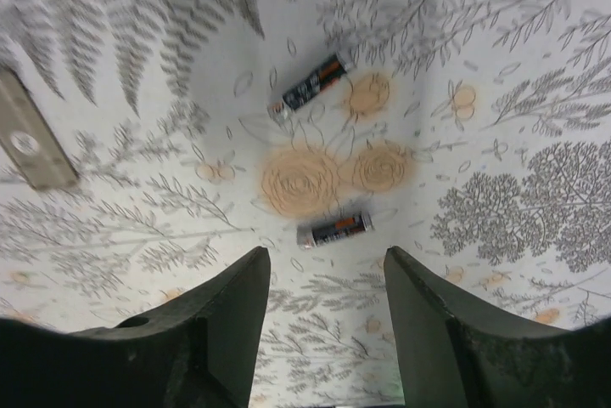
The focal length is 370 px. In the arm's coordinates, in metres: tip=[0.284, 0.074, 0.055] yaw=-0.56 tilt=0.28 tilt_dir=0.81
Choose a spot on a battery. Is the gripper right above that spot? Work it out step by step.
Battery: at (339, 64)
Going straight down, the gripper lands at: (321, 186)
Offset right in the image ≈ 0.007 m
Offset up in the image ≈ 0.064 m
Image right, in the arm's axes = (cos(yaw), sin(yaw)) = (cos(-0.56), sin(-0.56)) = (0.847, -0.531)
Image up, in the arm's axes = (-sin(yaw), cos(yaw)) = (0.531, 0.847)
Move = offset right × image right + offset up × image up = 0.007 × (0.847, -0.531) + 0.064 × (0.531, 0.847) = (0.040, 0.050) m
Goal = tip + move = (0.284, 0.074) + (0.040, 0.050) = (0.324, 0.124) m
Distance to move = √(0.040² + 0.050²) = 0.064 m
Lined up (within 0.02 m)? 0.064 ≥ 0.02, so no
